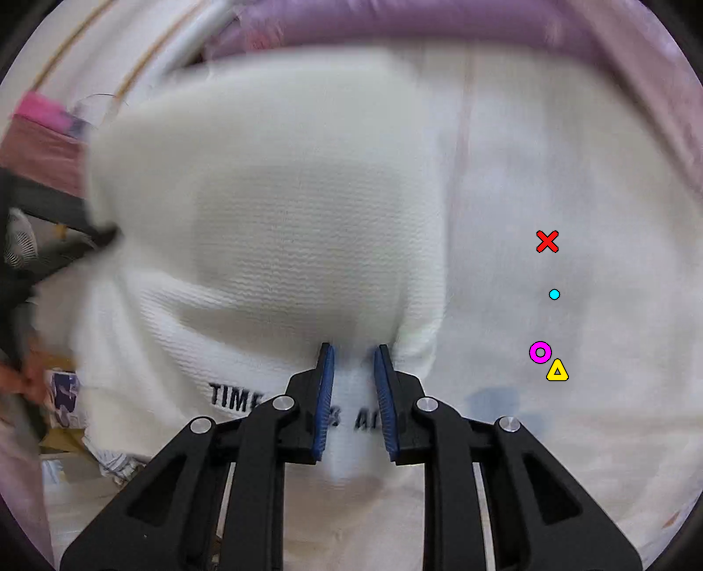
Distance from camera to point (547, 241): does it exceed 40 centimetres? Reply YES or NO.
NO
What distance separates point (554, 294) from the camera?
18.5 centimetres.
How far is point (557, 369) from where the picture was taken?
Looks like 17.7 centimetres.
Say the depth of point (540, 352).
It's roughly 18.1 centimetres from the lens.
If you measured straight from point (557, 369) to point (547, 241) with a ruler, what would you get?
Straight line: 11.2 centimetres.
